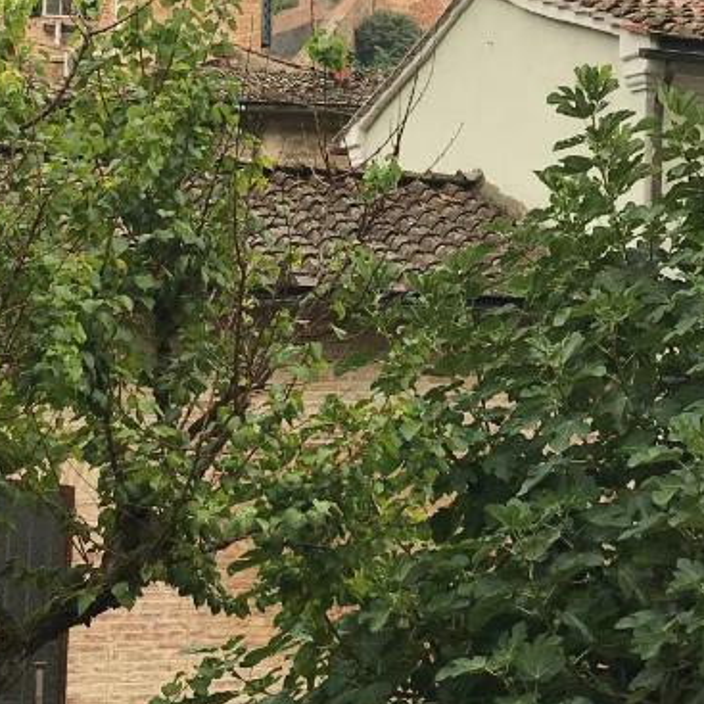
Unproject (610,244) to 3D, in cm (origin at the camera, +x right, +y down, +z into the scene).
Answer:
(131, -54, 932)

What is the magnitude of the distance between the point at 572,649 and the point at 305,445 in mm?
1859

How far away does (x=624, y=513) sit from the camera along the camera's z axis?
8.74 meters

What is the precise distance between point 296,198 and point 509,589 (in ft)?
22.0

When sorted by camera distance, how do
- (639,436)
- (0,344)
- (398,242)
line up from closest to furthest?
(0,344) → (639,436) → (398,242)

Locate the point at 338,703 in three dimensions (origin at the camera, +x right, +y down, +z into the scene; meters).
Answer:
(-0.06, 1.73, 9.27)

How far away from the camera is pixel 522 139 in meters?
16.3

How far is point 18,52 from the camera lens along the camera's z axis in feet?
25.1

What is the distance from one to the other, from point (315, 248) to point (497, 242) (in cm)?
409

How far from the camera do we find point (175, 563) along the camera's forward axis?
7.61 metres

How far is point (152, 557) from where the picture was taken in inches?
299

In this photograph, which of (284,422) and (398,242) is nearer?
(284,422)

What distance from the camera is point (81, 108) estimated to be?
7.70 m

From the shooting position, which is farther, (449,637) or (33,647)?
(449,637)

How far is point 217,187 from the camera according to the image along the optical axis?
312 inches

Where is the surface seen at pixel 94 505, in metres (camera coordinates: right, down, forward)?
(-1.81, 1.08, 13.41)

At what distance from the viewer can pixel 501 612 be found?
350 inches

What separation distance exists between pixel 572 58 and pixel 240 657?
27.5 ft

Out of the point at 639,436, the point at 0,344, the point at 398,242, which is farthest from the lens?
the point at 398,242

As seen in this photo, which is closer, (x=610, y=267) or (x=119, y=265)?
(x=119, y=265)

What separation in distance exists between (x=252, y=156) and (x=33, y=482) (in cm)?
167

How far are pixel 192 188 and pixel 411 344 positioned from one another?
116cm

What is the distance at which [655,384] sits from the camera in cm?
916
